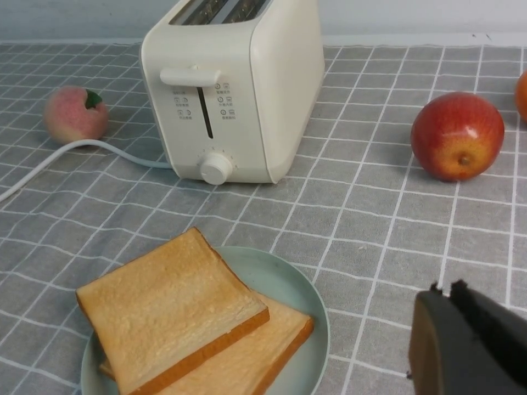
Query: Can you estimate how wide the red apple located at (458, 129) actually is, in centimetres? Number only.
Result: 7.9
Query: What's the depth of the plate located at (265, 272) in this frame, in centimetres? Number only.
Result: 43.0
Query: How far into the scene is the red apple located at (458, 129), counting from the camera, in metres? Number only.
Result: 0.442
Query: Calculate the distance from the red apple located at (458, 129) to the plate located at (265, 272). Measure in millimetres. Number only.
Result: 212
